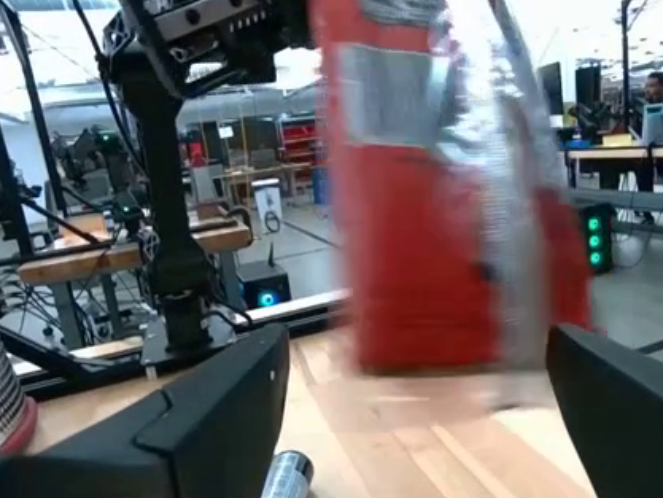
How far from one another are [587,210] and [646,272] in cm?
52.4

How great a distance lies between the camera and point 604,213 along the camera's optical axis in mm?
3162

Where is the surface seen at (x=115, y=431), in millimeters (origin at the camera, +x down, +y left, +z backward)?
(23, 26, -65)

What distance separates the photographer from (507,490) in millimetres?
371

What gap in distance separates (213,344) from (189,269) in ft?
0.362

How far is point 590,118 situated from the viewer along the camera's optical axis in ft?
10.911

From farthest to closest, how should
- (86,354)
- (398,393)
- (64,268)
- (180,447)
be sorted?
(64,268) > (86,354) > (398,393) > (180,447)

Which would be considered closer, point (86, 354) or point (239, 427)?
point (239, 427)

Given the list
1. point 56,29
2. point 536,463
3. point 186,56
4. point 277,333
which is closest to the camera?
point 277,333

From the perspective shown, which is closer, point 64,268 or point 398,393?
point 398,393

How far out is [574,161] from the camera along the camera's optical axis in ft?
10.727

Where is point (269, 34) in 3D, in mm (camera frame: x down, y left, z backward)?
(-98, 28, -242)

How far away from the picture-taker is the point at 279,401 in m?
0.101

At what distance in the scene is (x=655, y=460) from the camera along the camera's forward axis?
0.069 m

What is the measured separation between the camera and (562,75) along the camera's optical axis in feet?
11.892

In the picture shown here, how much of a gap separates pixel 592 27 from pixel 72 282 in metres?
4.345

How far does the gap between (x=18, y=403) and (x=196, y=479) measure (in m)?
0.618

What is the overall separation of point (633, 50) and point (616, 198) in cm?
141.1

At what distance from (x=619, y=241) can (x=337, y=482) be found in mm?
3607

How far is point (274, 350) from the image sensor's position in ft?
0.315

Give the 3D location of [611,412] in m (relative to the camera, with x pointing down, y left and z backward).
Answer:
(0.026, -0.045, -0.079)

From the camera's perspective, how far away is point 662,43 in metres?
3.617

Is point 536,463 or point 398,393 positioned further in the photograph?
point 398,393
